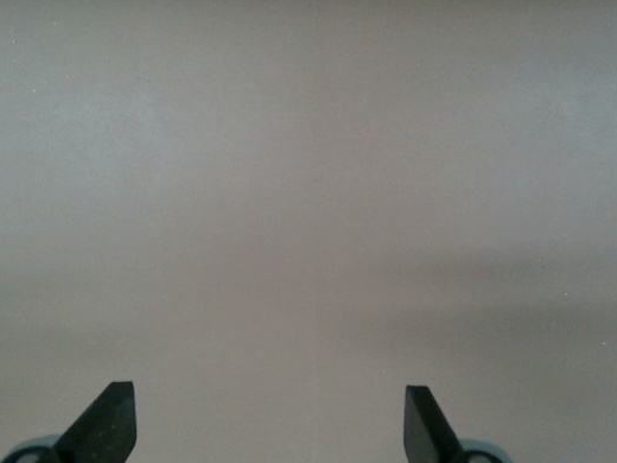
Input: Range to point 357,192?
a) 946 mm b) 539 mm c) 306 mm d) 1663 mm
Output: b) 539 mm
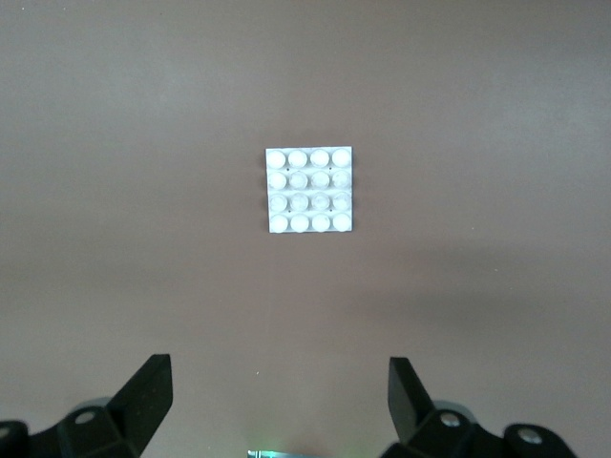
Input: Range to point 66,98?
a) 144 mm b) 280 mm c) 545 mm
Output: c) 545 mm
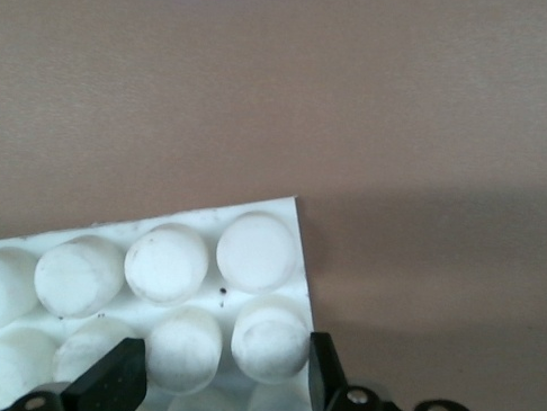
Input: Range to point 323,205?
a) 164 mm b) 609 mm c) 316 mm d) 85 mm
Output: a) 164 mm
